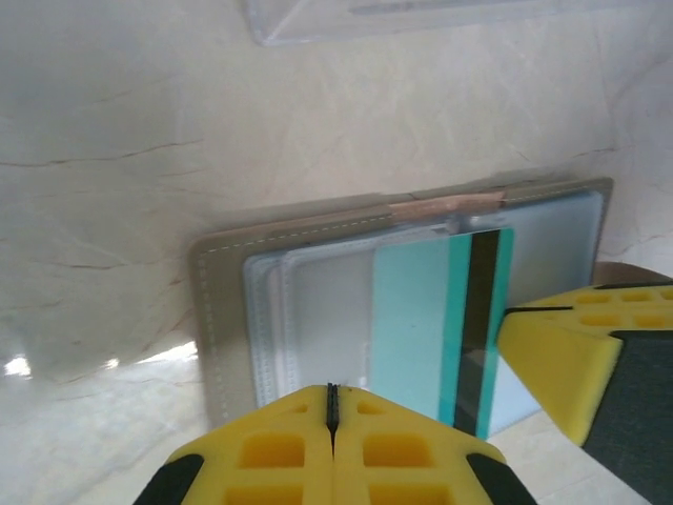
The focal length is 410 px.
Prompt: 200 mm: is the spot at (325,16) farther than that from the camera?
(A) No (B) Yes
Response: (A) No

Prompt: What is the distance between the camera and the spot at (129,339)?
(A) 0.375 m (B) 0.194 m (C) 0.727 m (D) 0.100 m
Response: (D) 0.100 m

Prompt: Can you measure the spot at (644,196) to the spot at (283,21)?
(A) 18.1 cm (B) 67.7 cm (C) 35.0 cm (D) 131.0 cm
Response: (A) 18.1 cm

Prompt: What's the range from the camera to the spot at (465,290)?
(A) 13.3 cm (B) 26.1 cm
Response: (A) 13.3 cm

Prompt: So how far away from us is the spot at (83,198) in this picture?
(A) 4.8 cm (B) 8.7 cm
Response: (B) 8.7 cm

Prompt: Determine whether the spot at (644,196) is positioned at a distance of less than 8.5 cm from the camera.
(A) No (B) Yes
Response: (A) No

